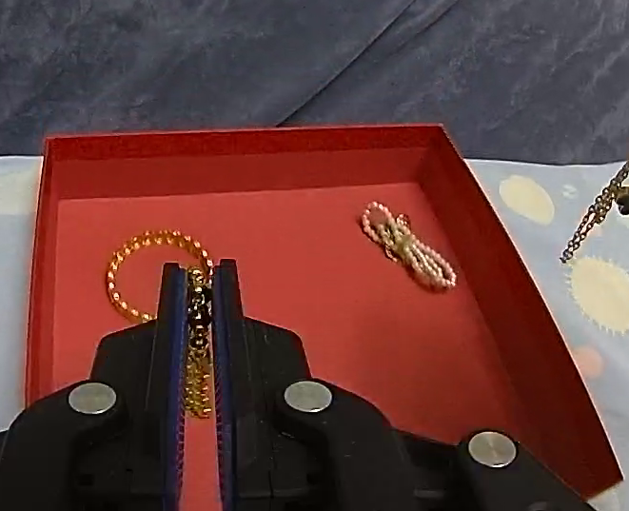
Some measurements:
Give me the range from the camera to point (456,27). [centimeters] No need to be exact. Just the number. 79
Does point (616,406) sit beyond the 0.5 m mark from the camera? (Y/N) N
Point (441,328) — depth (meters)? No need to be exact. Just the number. 0.32
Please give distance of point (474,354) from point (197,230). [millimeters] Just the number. 170
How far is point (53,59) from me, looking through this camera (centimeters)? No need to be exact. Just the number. 66
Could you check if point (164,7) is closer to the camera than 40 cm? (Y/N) N
